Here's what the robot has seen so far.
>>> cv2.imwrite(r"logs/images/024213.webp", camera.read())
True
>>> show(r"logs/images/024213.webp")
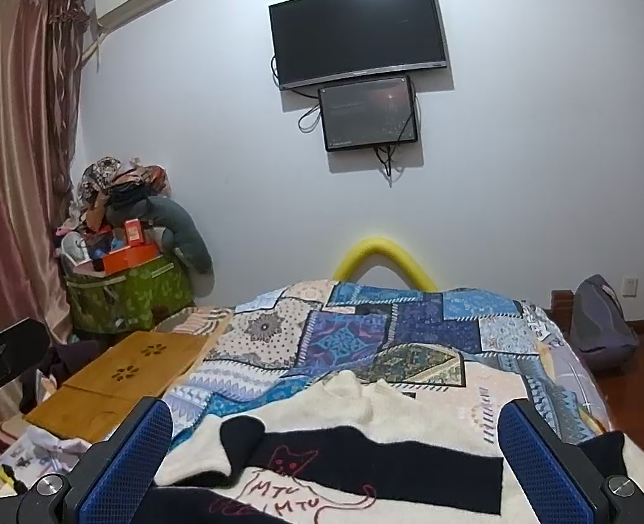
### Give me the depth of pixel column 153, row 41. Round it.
Approx. 1.8 m

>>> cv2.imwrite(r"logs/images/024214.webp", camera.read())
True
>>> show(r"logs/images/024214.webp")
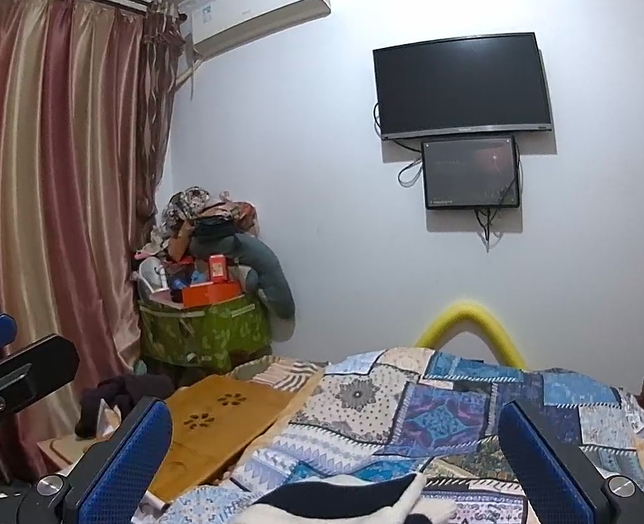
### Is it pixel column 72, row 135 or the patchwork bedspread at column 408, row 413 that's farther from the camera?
Pixel column 72, row 135

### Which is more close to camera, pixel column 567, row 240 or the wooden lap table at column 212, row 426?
The wooden lap table at column 212, row 426

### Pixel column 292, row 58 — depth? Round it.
Approx. 1.8 m

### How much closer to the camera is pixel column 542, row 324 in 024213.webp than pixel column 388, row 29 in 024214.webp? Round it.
0.8 m

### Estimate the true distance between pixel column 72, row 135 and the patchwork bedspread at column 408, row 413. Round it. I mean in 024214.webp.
Approx. 1.9 m

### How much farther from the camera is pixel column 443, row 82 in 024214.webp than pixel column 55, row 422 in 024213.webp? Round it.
0.8 m

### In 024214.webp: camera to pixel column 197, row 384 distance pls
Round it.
Approx. 1.1 m

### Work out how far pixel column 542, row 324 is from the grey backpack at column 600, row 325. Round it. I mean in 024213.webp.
Approx. 0.8 m

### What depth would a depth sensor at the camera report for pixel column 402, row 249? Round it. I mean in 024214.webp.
Approx. 1.7 m

